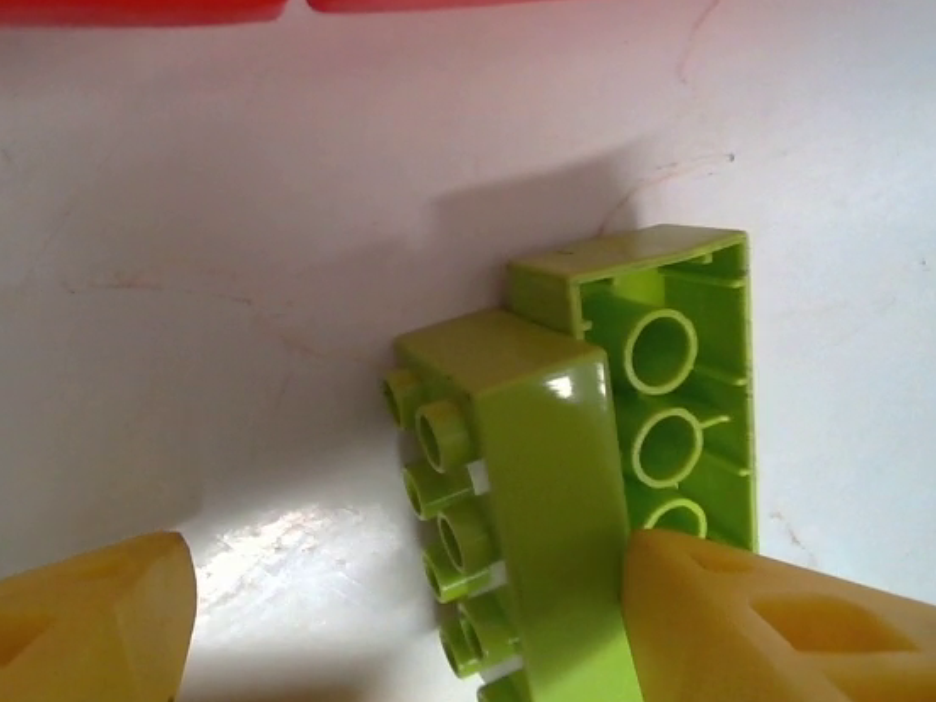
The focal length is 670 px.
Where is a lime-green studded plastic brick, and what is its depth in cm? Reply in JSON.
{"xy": [504, 399], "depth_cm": 8.5}
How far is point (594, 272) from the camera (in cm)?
9.7
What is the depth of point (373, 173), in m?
0.10
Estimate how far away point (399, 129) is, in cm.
10.3
